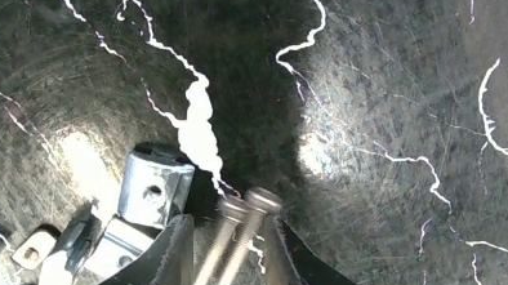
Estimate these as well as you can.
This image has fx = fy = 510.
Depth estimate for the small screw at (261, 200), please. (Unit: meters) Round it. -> 0.15 m.
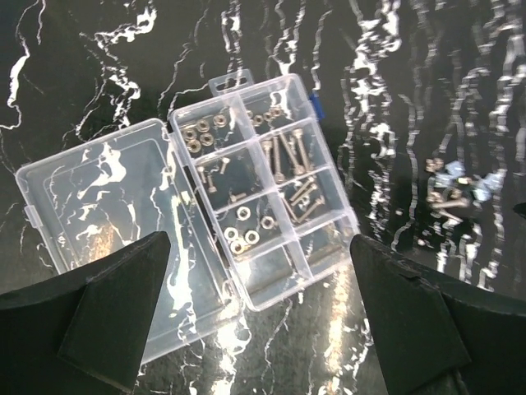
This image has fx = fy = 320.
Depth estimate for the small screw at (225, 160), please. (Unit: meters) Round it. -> 0.33 m.
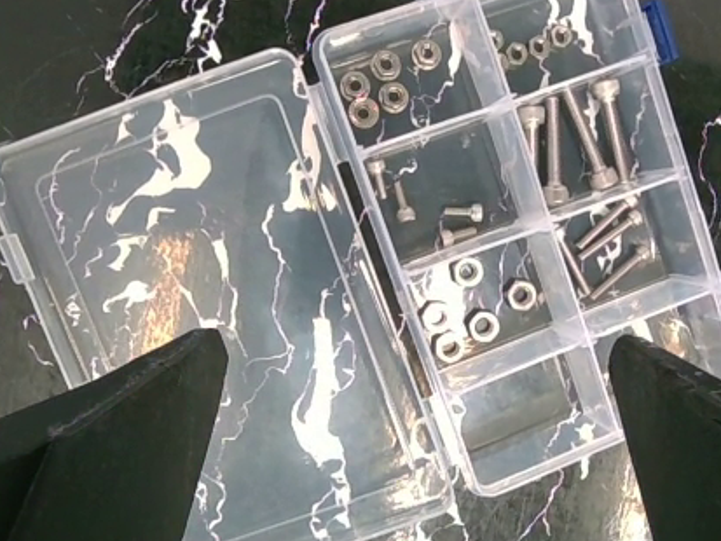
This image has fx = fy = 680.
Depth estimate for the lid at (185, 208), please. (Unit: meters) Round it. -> 0.29 m.
